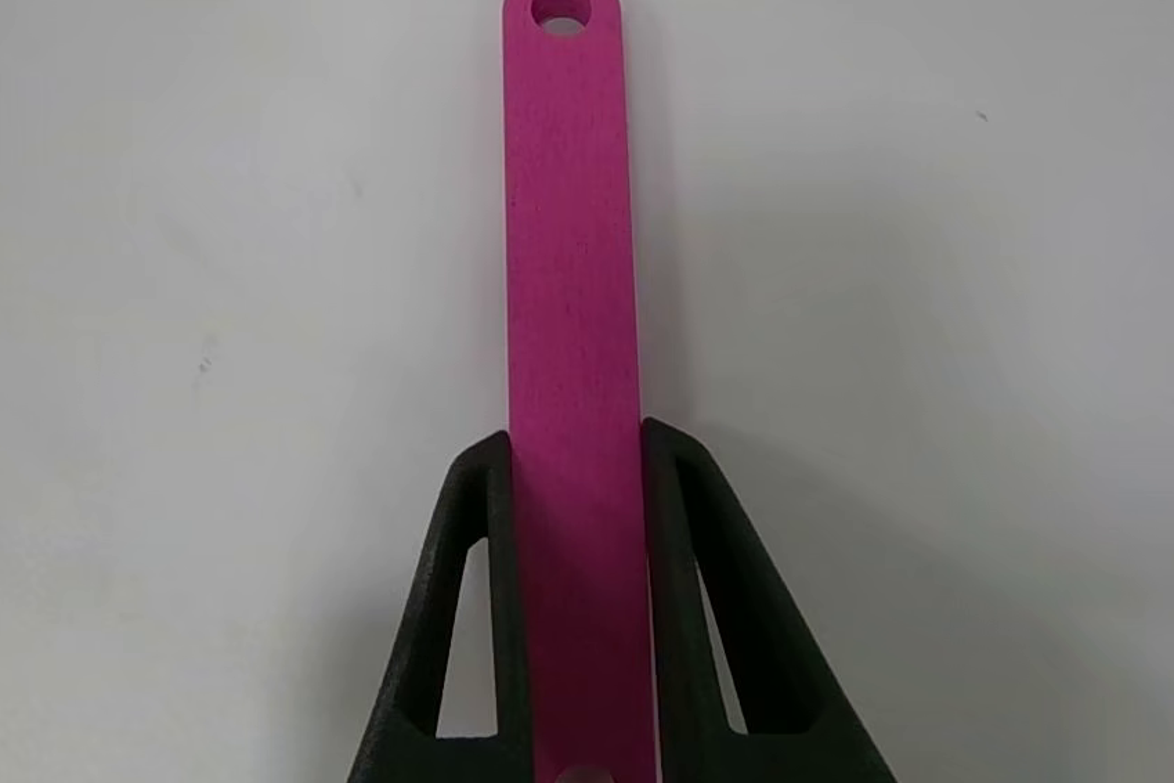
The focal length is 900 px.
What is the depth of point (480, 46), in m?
0.145
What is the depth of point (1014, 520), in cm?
12.7
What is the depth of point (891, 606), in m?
0.126
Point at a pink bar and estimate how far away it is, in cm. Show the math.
Position in the image: (570, 228)
Edge pixels: (510, 430), (639, 424)
Size in the image = sqrt((639 - 510)^2 + (430 - 424)^2) = 129 px
Physical size: about 1.7 cm
Distance from the camera = focal length * physical size / size in the image = 900 * 1.7 / 129 = 11.9 cm
